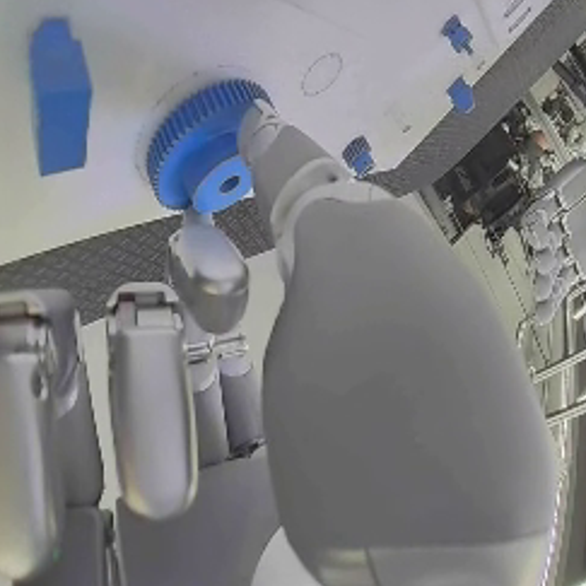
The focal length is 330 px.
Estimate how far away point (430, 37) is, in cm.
17.7
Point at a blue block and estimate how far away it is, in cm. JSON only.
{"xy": [61, 92], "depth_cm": 5.6}
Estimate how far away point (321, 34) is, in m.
0.13
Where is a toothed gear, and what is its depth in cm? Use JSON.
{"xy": [206, 141], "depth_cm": 11.9}
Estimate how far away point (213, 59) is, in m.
0.11
